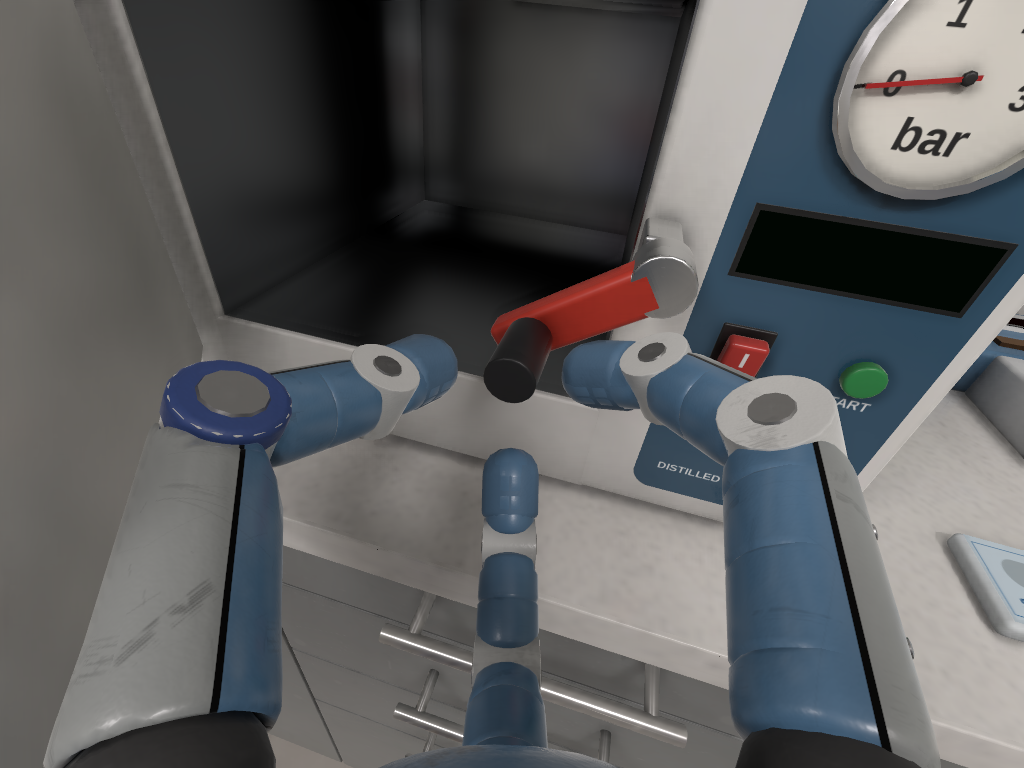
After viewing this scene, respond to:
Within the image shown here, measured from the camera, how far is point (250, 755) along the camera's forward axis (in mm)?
44

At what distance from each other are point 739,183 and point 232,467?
179 millimetres

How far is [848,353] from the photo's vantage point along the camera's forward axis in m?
0.186

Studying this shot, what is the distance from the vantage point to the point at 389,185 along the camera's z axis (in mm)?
428

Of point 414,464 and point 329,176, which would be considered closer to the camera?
point 414,464

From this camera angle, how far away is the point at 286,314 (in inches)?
11.16

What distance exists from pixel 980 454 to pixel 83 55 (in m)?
0.588

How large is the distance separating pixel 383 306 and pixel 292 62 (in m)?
0.159

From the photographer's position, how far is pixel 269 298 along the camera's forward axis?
29.7 centimetres

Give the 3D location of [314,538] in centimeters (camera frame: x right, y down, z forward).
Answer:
(-11.0, 8.6, 25.1)

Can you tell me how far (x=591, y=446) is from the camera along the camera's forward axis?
0.253 m

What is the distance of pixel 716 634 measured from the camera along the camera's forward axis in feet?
0.717

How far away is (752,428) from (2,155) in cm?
18.1

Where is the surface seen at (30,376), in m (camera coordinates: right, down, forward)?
(-0.112, -0.002, 0.105)

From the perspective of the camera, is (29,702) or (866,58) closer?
(29,702)

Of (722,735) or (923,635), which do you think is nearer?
(923,635)

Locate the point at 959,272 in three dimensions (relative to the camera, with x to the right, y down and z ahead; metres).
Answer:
(0.159, -0.040, 0.159)

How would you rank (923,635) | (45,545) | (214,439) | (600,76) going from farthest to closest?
(600,76), (923,635), (45,545), (214,439)

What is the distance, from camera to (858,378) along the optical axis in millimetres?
186

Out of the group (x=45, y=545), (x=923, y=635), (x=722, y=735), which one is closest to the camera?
(x=45, y=545)

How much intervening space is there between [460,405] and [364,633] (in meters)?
0.283

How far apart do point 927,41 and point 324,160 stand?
33.4 centimetres

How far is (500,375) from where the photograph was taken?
14.5 centimetres
